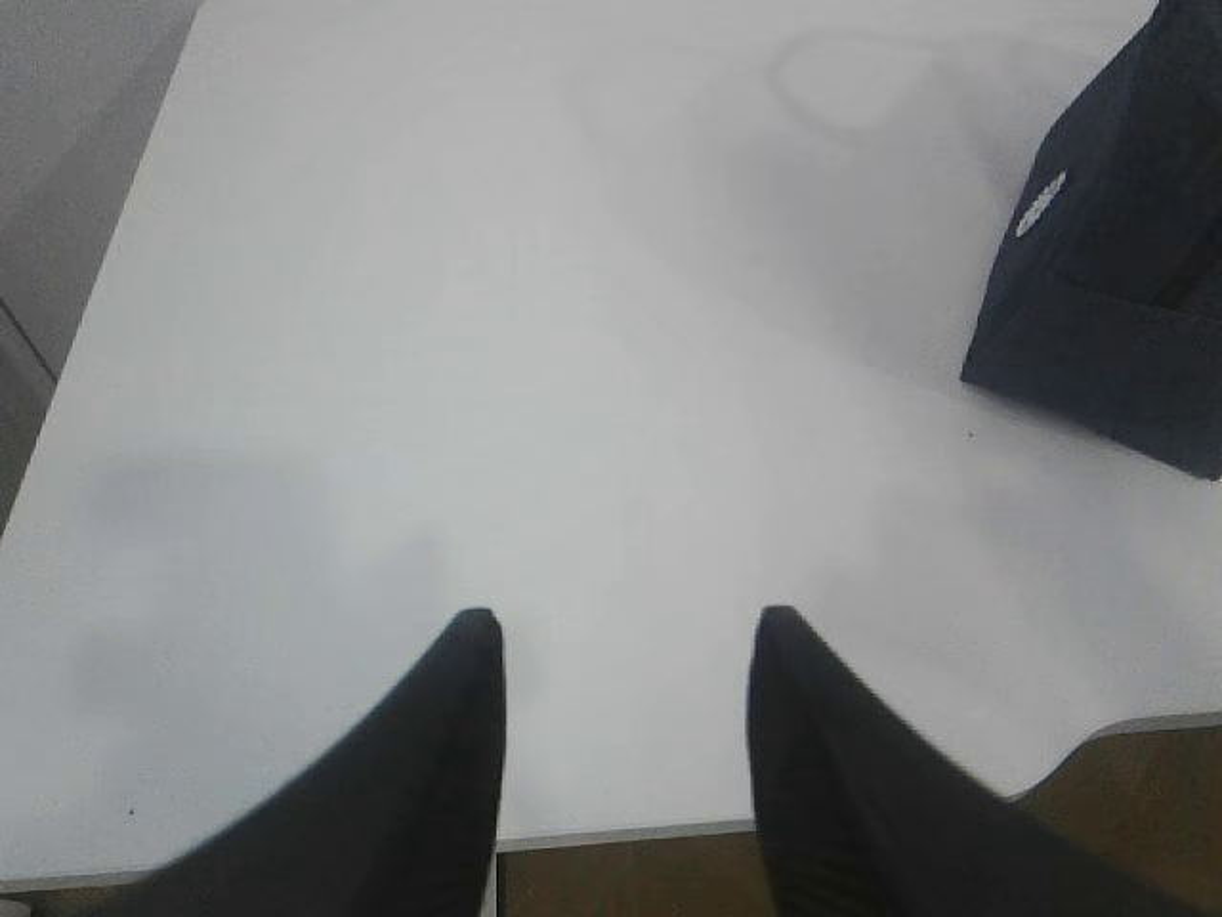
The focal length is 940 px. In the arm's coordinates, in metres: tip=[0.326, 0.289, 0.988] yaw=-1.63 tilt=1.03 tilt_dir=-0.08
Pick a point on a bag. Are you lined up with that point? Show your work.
Bag: pixel (1100, 314)
Going straight down, the gripper lands: below the picture
Gap right in the picture ≈ 0.202 m
Gap up in the picture ≈ 0.231 m
Picture right, in the arm's axes = (cos(yaw), sin(yaw)) = (cos(-1.63), sin(-1.63)) = (-0.059, -0.998)
Picture up, in the arm's axes = (-sin(yaw), cos(yaw)) = (0.998, -0.059)
Move = gap right × picture right + gap up × picture up = 0.202 × (-0.059, -0.998) + 0.231 × (0.998, -0.059) = (0.219, -0.215) m
Target = tip + move = (0.326, 0.289) + (0.219, -0.215) = (0.545, 0.074) m
Distance to move = √(0.219² + (-0.215)²) = 0.307 m
Lined up (within 0.02 m)? 0.307 ≥ 0.02, so no
